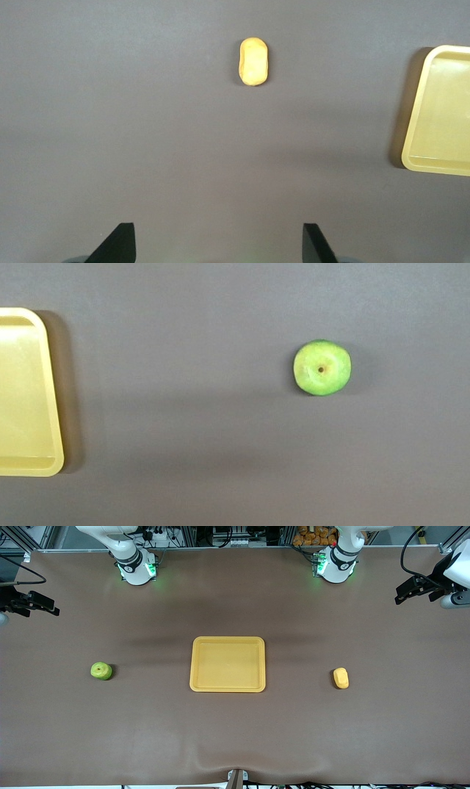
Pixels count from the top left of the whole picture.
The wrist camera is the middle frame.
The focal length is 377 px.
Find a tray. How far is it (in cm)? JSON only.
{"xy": [6, 394], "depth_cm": 60.4}
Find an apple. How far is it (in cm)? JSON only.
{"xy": [322, 366], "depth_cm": 50.2}
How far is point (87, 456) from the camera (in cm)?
62.6
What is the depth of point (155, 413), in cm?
59.9
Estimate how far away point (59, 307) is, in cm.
56.6
